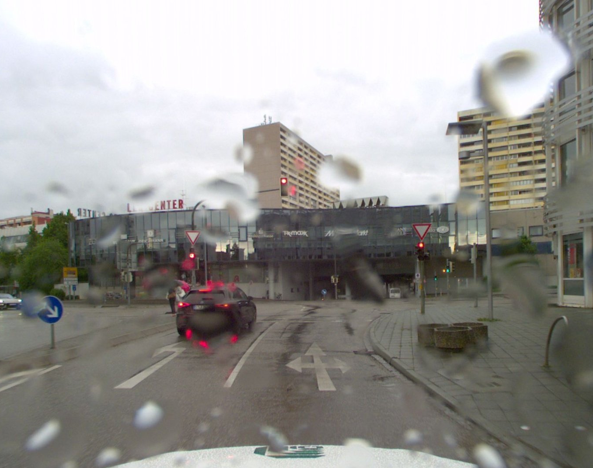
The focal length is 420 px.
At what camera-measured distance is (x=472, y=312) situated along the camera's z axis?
57.5 ft

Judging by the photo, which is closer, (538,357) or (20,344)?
(538,357)

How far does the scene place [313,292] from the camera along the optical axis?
72.8 m

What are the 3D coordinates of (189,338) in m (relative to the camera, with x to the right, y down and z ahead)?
(-2.96, 2.85, 11.35)

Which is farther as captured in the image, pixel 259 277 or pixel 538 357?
pixel 259 277

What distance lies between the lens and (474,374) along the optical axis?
6.43 metres

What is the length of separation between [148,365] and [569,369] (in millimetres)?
6945

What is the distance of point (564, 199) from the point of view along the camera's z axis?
1972cm

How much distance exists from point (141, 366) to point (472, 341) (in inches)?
266

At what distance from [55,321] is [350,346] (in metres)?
6.61

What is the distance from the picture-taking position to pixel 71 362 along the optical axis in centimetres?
802

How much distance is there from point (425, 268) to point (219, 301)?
5875 centimetres

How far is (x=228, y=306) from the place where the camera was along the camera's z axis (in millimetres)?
11742

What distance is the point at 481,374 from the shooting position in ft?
21.0

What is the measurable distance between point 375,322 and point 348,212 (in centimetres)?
4682

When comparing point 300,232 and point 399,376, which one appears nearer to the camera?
point 399,376

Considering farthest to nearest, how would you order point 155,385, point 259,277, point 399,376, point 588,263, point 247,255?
1. point 259,277
2. point 247,255
3. point 588,263
4. point 399,376
5. point 155,385

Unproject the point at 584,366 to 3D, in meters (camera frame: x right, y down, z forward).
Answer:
(4.46, 2.03, 6.52)

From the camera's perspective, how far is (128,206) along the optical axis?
197 ft

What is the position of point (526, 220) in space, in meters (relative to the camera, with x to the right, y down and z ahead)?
(32.47, -1.69, 61.62)

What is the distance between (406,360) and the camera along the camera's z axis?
309 inches

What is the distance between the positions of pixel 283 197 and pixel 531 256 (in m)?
46.8

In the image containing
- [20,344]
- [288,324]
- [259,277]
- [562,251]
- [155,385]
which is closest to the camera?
[155,385]
